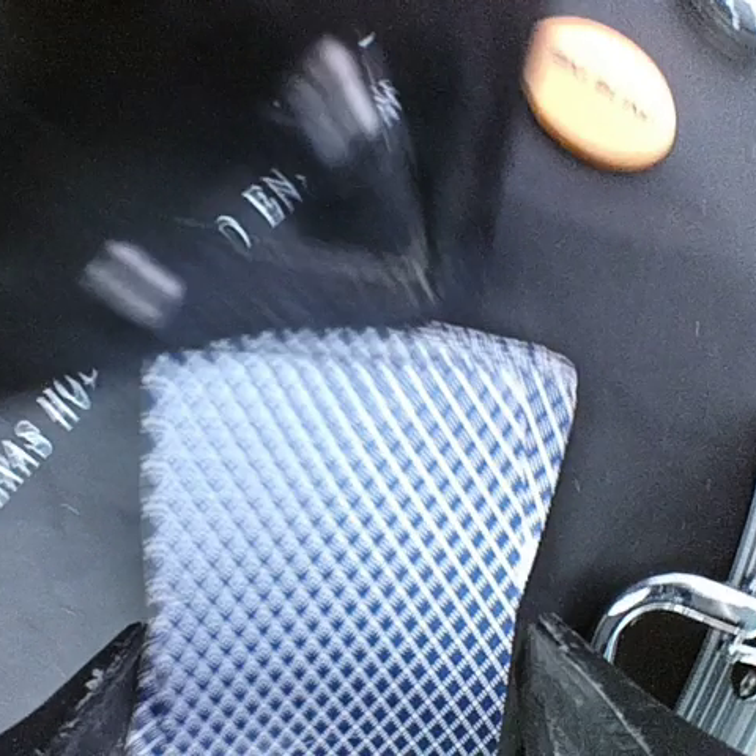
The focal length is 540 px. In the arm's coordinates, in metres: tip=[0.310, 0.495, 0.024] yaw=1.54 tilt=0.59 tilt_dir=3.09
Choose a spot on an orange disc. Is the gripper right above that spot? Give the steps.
Orange disc: pixel (596, 90)
Spot straight below the gripper: (342, 650)
Gap right in the picture ~ 0.074 m
Gap up in the picture ~ 0.131 m
Picture right, in the arm's axes = (cos(yaw), sin(yaw)) = (cos(1.54), sin(1.54)) = (0.031, 1.000)
Picture up, in the arm's axes = (-sin(yaw), cos(yaw)) = (-1.000, 0.031)
Move = gap right * picture right + gap up * picture up = 0.074 * (0.031, 1.000) + 0.131 * (-1.000, 0.031) = (-0.129, 0.078) m
Target = tip + move = (0.310, 0.495) + (-0.129, 0.078) = (0.181, 0.573) m
Distance to move = sqrt((-0.129)**2 + 0.078**2) = 0.151 m
Lined up (within 0.02 m)? 0.151 >= 0.02, so no
